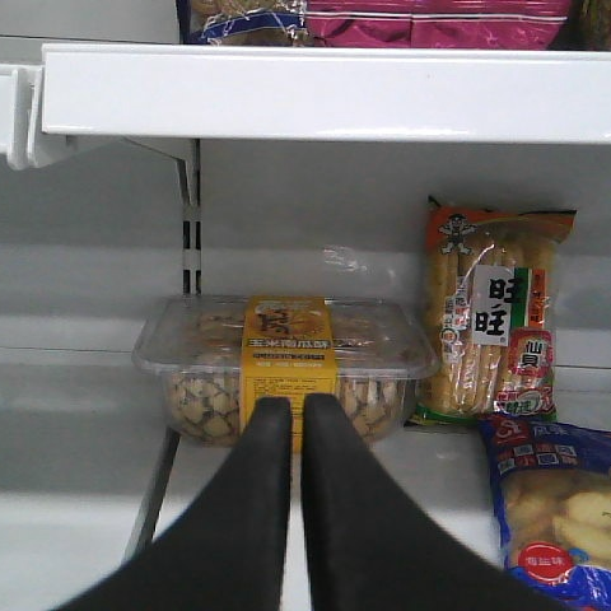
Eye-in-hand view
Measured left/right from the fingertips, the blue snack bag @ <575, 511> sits 7 inches to the right.
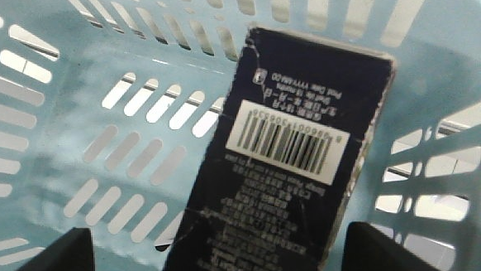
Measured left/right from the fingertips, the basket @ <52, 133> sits 5 inches to the left.
